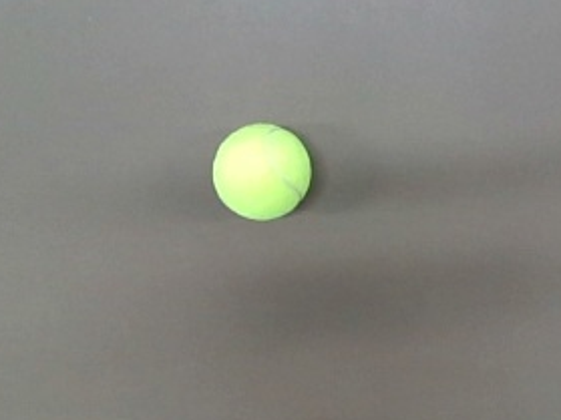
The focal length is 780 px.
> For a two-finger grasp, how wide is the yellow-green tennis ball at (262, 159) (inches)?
about 2.5 in
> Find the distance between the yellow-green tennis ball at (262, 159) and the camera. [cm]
about 50.5 cm
